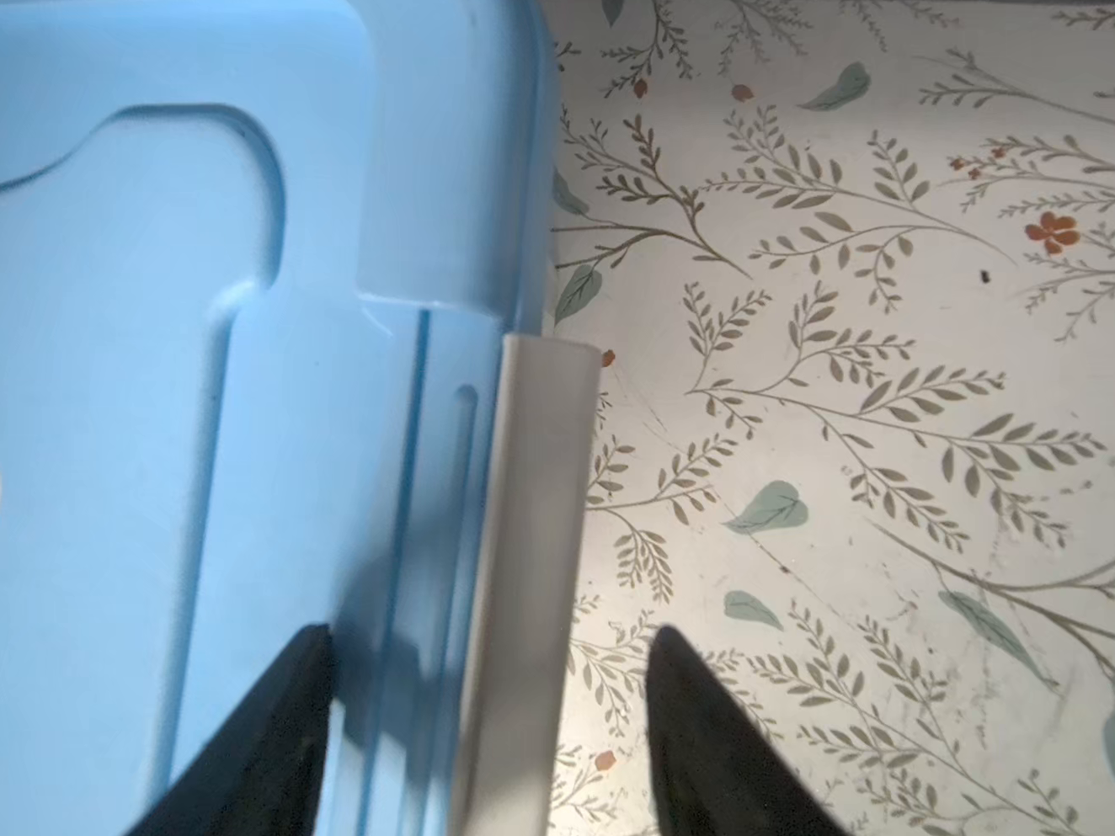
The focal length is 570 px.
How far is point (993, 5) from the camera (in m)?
0.221
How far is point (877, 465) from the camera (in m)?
0.221
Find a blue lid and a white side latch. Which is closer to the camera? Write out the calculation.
Blue lid: at (62, 236), depth ≈ 11.8 cm
White side latch: at (534, 541), depth ≈ 9.0 cm
Compare the depths: 9.0 < 11.8
Answer: white side latch
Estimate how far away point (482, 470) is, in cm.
8.9
